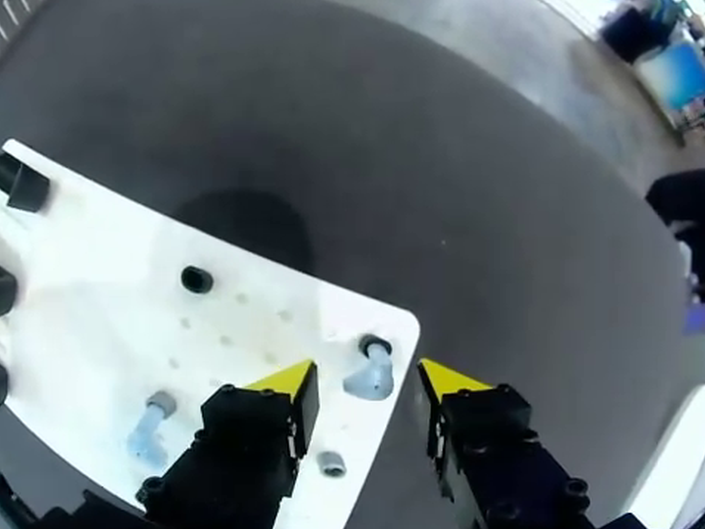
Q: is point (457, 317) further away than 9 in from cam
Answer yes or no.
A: No.
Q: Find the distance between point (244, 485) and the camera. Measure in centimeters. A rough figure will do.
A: Depth: 6 cm.
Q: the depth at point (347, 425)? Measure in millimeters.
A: Around 125 mm.
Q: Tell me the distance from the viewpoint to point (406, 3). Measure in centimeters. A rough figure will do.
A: Roughly 104 cm from the viewpoint.
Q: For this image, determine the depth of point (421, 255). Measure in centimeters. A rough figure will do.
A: Point (421, 255) sits about 15 cm away.
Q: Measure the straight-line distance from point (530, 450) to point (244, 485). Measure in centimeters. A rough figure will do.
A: It comes to 7 cm.
